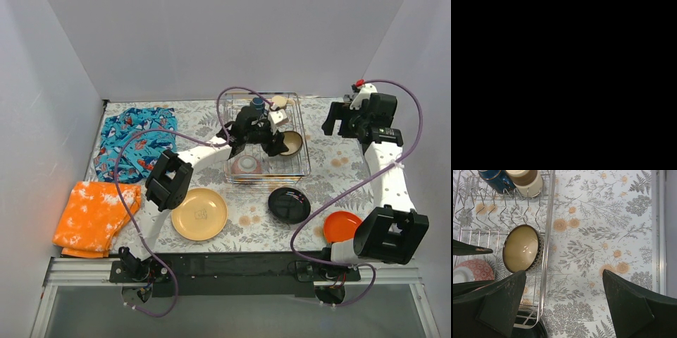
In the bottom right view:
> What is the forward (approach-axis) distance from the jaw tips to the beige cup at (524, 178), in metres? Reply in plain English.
In the pointing direction, the distance still to close between the jaws and the beige cup at (524, 178) is 0.260 metres.
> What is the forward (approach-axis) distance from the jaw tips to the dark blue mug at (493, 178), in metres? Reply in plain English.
In the pointing direction, the distance still to close between the jaws and the dark blue mug at (493, 178) is 0.280 metres.
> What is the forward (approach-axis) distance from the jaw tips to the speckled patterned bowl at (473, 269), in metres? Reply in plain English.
In the pointing direction, the distance still to close between the jaws and the speckled patterned bowl at (473, 269) is 0.109 metres.
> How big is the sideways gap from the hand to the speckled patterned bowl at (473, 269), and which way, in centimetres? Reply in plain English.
The lateral offset of the speckled patterned bowl at (473, 269) from the gripper fingertips is 22.7 centimetres to the left.
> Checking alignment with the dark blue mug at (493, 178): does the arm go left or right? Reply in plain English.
Compared with the jaws, the dark blue mug at (493, 178) is off to the left.
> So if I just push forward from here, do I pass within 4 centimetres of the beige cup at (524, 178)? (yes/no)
No
